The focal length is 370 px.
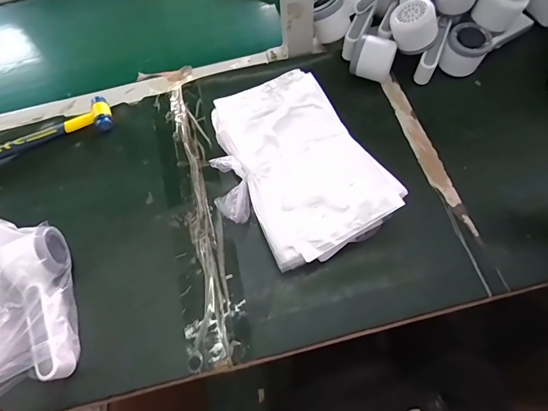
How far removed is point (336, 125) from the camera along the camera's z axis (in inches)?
18.43

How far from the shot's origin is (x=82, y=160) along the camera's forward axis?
20.71 inches

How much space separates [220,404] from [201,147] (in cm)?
82.3

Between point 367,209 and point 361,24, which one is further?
point 361,24

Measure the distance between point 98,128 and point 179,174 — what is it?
147 millimetres

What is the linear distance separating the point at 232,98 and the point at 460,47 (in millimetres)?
328

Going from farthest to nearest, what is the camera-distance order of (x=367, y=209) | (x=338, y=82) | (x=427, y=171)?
(x=338, y=82)
(x=427, y=171)
(x=367, y=209)

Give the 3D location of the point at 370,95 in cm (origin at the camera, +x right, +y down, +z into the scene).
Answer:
(14.3, -16.4, 54.1)

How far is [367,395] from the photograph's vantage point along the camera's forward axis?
0.555m

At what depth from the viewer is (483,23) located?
527 millimetres

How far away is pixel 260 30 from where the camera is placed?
2.020 ft

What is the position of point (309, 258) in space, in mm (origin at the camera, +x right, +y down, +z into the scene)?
(39, 58, 413)

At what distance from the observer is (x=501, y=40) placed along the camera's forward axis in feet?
1.751

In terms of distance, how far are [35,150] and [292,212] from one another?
397 millimetres

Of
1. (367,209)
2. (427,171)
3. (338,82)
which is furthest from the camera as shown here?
(338,82)

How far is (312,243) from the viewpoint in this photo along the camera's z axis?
41.7 cm

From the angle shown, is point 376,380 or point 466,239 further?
point 376,380

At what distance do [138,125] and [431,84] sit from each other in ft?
1.467

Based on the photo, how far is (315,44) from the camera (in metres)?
0.579

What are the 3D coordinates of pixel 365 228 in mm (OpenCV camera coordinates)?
(106, 26, 431)

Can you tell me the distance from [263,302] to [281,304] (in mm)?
21

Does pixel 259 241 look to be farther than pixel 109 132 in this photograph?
No

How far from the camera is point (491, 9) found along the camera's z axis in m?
0.507
